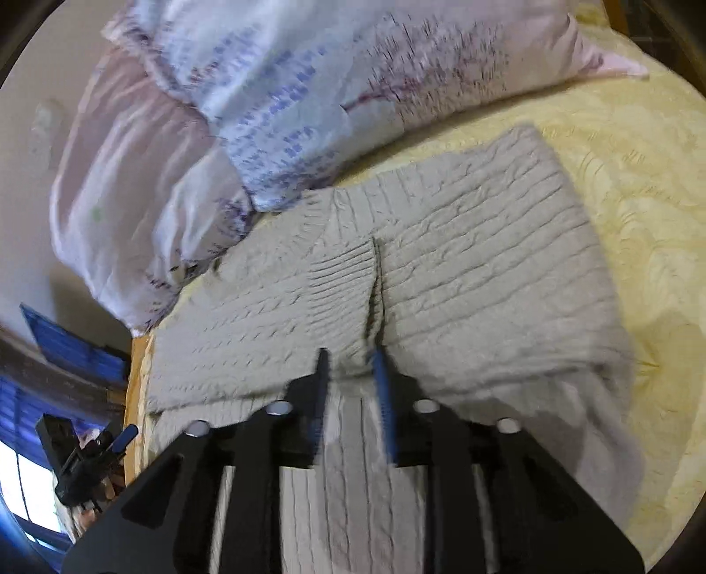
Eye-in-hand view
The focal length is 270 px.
Of the point at (323, 236) and the point at (392, 304), the shallower in depth is the point at (392, 304).
Checking the point at (539, 236) against the point at (246, 448), the one with less depth is the point at (246, 448).
From the lens, the point at (532, 159) is about 11.3 cm away.
Measured point to point, the point at (392, 304) and the point at (246, 448) are 11.1 cm apart.
In camera coordinates, the point at (130, 391) has a depth of 46.4 cm.
Relative to the camera, the point at (284, 319) sits at a depth of 19.6 cm.
The point at (539, 236) and the point at (284, 319) are 17.2 cm apart.
